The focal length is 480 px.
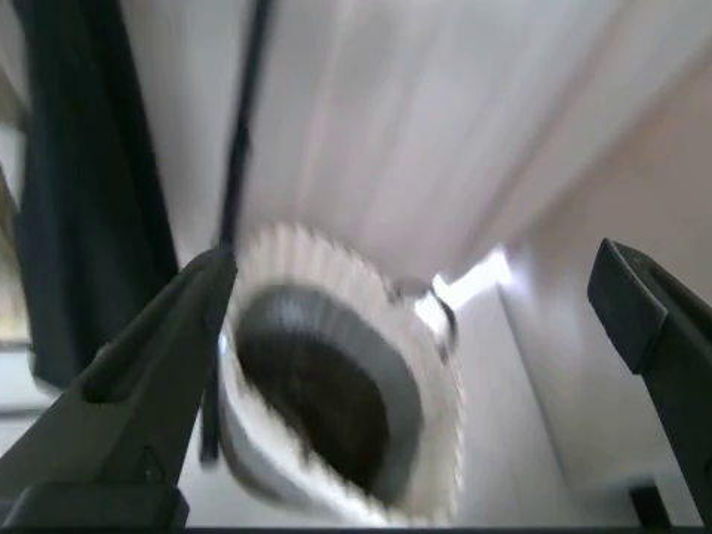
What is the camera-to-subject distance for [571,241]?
4.270 feet

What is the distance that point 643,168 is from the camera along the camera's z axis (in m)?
1.116

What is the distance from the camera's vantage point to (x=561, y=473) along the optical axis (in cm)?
128.4

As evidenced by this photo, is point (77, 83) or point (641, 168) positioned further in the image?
point (641, 168)

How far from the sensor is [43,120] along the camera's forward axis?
1.243ft

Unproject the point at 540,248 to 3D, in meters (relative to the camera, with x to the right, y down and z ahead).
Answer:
(0.552, -0.057, 1.407)

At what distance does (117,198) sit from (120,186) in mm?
12

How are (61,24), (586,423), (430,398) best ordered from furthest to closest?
(586,423)
(430,398)
(61,24)

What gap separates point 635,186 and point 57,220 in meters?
1.193

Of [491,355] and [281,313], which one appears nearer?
[281,313]

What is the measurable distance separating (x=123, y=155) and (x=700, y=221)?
3.668 feet

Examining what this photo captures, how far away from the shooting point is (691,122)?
39.86 inches

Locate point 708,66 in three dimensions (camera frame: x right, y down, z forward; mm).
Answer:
(755, -431, 979)

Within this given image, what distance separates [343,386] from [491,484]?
529mm

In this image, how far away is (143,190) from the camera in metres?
0.450

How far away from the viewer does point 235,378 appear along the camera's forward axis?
69.6 centimetres

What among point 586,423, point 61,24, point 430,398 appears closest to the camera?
point 61,24

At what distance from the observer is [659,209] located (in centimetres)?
108.6

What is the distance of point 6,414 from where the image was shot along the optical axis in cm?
99.0

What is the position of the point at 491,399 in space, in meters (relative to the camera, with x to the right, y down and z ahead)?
(0.372, 0.362, 1.295)

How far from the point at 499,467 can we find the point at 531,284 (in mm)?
541

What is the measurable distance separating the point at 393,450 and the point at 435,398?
0.138m

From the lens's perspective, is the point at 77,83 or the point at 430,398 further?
the point at 430,398
